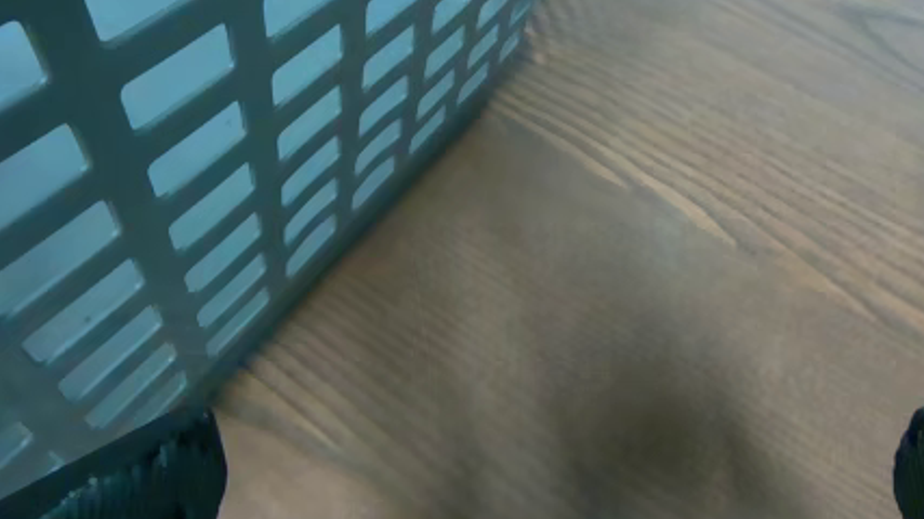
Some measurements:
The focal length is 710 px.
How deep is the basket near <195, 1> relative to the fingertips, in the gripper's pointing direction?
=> Roughly 0.064 meters ahead of the tips.
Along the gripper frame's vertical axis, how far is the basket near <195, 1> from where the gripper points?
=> Move the gripper 0.048 meters up.
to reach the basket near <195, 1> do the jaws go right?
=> no
